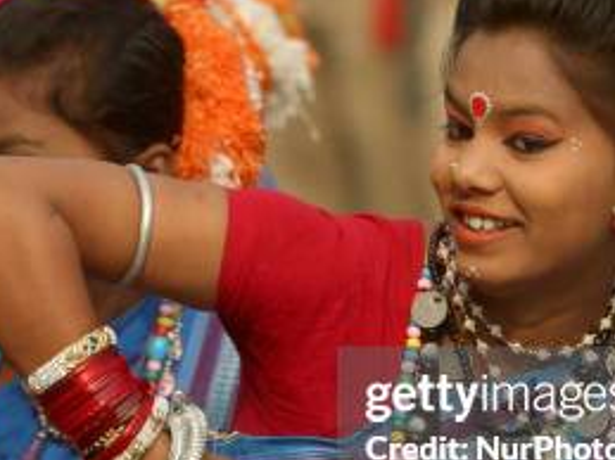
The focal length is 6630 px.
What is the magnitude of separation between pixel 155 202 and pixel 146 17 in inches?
74.3

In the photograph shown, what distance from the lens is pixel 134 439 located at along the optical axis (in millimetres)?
6603

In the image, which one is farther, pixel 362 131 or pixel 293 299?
pixel 362 131

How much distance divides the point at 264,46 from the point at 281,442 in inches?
120

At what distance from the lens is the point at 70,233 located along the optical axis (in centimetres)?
674

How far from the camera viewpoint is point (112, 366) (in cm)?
668

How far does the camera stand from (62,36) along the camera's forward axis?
8.35 m

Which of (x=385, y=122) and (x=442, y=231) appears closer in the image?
(x=442, y=231)

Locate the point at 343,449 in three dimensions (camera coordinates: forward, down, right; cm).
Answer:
(697, 23, 4)

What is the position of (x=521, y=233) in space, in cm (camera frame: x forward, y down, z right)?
(698, 0, 22)

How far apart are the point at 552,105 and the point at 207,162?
1.78 metres

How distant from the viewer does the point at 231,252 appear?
6.87 m

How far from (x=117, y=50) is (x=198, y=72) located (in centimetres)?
41

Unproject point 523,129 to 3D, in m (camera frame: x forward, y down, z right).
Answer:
(6.97, -0.11, 0.23)

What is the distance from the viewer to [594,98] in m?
7.03

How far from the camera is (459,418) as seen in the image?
23.1 feet

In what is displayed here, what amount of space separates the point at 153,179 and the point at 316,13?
50.2 ft

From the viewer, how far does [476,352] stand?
23.3 feet

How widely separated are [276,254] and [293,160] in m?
15.6

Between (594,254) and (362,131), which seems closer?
(594,254)

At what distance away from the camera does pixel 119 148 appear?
8482 mm
